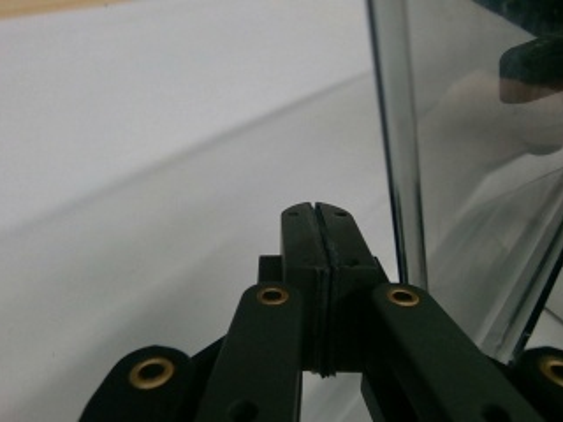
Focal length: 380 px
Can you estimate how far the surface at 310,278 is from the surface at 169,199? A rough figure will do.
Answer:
0.11 metres
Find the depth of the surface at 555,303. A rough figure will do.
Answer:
0.19 metres
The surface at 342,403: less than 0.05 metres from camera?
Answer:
no
